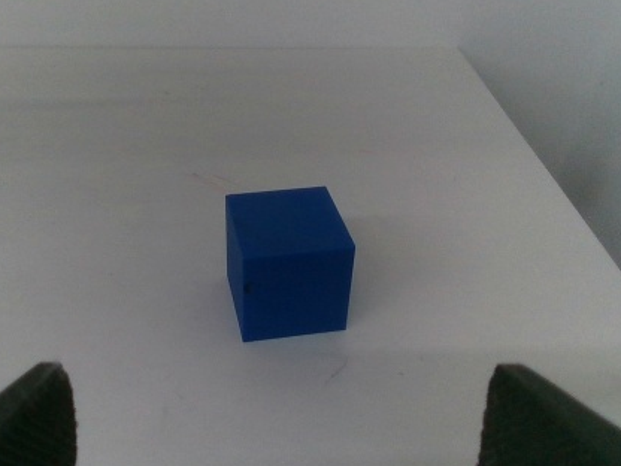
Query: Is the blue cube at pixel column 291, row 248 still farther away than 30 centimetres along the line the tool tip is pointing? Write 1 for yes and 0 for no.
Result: 0
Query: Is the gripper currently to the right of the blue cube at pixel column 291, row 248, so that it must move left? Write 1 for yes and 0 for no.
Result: 0
